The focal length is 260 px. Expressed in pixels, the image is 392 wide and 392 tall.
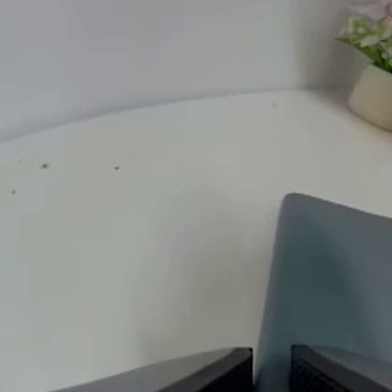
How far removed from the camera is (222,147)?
0.252 meters

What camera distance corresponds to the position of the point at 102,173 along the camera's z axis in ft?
0.725

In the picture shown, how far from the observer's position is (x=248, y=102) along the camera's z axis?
1.127ft

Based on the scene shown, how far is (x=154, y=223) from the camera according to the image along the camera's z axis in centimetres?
17.9

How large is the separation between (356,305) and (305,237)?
50mm

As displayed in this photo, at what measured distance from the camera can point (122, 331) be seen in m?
0.125

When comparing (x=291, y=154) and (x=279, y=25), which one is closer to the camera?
(x=291, y=154)

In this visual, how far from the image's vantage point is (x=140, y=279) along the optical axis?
0.148 metres

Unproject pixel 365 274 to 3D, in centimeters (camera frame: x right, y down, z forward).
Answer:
(9.5, 4.6, 12.5)

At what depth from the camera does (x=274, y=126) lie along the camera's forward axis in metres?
0.291

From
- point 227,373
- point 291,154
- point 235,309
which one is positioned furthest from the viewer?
point 291,154

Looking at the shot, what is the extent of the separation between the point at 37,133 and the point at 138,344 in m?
0.249

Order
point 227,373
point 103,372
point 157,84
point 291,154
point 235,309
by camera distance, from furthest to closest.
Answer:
point 157,84 > point 291,154 > point 235,309 > point 103,372 > point 227,373

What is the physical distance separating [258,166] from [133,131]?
13.2 cm

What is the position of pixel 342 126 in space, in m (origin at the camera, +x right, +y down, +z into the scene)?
(0.190, -0.097, 0.308)

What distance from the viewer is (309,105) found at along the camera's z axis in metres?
0.351

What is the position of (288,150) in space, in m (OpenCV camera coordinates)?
(0.091, -0.047, 0.251)

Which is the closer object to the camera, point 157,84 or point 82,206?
point 82,206

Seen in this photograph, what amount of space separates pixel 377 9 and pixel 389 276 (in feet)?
1.129

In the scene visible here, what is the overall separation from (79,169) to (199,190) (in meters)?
0.105

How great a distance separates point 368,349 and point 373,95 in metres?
0.350

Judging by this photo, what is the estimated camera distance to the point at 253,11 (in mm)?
295

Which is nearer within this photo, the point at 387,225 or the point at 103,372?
the point at 103,372
